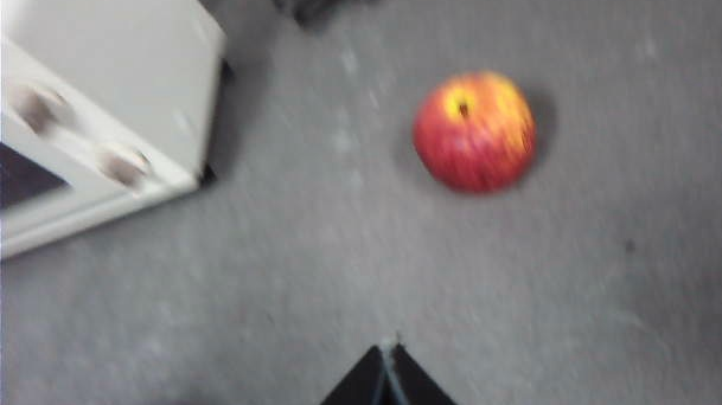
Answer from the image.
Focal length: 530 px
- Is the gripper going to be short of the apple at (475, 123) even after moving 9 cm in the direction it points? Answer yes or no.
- yes
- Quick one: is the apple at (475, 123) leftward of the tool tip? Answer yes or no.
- no
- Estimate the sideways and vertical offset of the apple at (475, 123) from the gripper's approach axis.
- right: 5.4 cm / up: 3.0 cm
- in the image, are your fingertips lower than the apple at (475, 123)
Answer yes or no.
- yes
